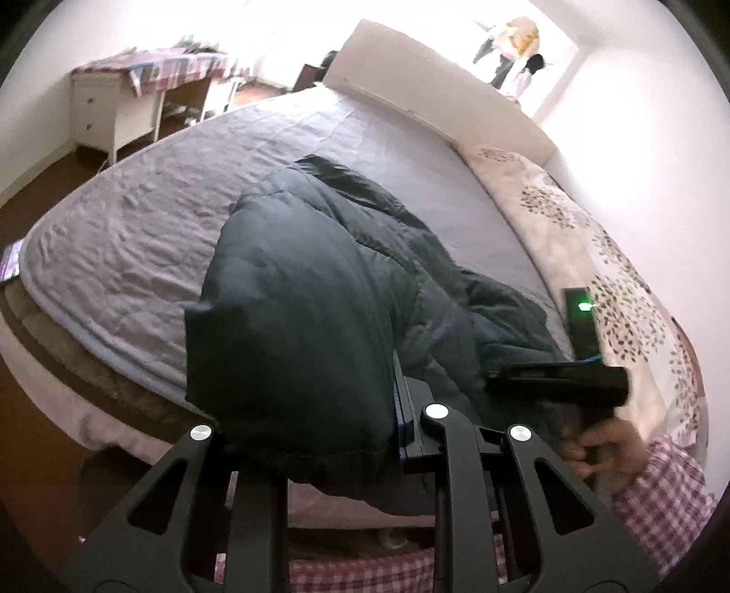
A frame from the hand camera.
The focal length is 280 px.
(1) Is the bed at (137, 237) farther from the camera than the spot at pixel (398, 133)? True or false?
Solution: false
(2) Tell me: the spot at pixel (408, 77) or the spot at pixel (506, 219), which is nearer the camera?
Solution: The spot at pixel (506, 219), it seems.
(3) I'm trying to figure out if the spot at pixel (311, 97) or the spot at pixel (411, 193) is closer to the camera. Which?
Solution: the spot at pixel (411, 193)
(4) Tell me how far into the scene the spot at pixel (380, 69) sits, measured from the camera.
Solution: Roughly 148.9 centimeters from the viewpoint.
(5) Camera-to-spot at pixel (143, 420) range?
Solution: Estimated at 14.6 centimeters.
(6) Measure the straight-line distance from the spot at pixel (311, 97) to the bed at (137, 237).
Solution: Roughly 117.8 centimeters.
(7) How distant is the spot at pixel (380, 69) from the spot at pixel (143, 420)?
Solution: Approximately 216.7 centimeters.
